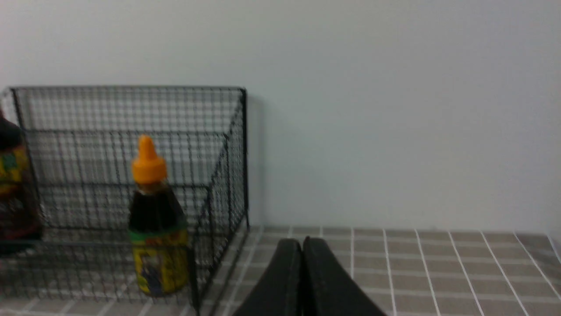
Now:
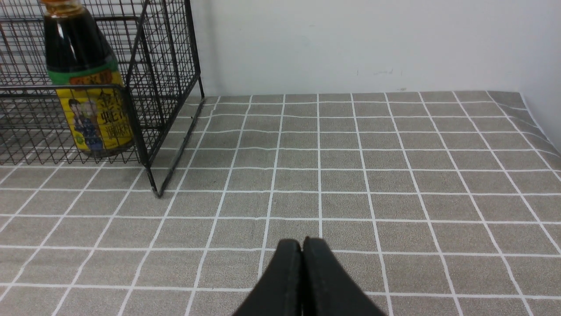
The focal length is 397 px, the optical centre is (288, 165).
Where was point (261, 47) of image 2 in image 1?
[301, 187]
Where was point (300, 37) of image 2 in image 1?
[337, 180]
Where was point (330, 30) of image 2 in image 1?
[363, 175]
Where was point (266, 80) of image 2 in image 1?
[305, 214]
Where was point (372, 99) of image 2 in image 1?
[404, 236]
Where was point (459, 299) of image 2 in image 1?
out of view
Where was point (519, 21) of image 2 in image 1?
[539, 174]
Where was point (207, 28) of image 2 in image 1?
[255, 171]
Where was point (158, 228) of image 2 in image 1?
out of view
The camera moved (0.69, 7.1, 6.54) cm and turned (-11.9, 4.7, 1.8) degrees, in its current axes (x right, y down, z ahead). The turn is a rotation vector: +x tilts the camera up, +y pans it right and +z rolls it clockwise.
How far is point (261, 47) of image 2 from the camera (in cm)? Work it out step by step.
In image 1: (301, 187)
Lens distortion: small
Without the rotation = (301, 187) rotated by (11.9, -4.7, -1.8) degrees = (268, 104)
Disparity in y = 104 - 47 = 57 px
Pixels from centre = 104 - 165 = -61 px
Depth = (focal length * move down - pixels from centre * move ahead) / disparity = (397 * 7.1 - (-61) * 6.54) / 57 = (2818.7 - (-398.94)) / 57 = 3217.64 / 57 = 56.4 cm
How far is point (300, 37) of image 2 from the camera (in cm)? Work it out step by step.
In image 1: (337, 180)
Lens distortion: small
Without the rotation = (337, 180) rotated by (11.9, -4.7, -1.8) degrees = (304, 96)
Disparity in y = 96 - 37 = 59 px
Pixels from centre = 96 - 165 = -69 px
Depth = (focal length * move down - pixels from centre * move ahead) / disparity = (397 * 7.1 - (-69) * 6.54) / 59 = (2818.7 - (-451.26)) / 59 = 3269.96 / 59 = 55.4 cm
